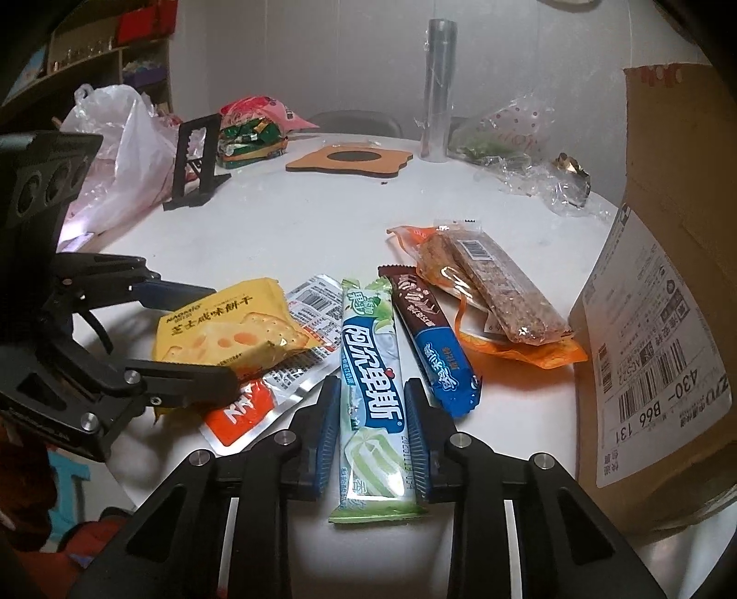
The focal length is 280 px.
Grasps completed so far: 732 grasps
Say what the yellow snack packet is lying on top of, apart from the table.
The yellow snack packet is lying partly on a silver packet with a red label.
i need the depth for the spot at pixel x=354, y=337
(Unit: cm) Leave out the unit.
13.9
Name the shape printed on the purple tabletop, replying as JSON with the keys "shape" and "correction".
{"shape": null, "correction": "The tabletop is white, not purple, and no printed shape is visible on it."}
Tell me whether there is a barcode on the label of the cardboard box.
Yes, there is.
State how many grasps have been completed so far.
So far, 732 grasps have been completed.
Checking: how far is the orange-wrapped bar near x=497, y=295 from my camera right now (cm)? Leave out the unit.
15.1
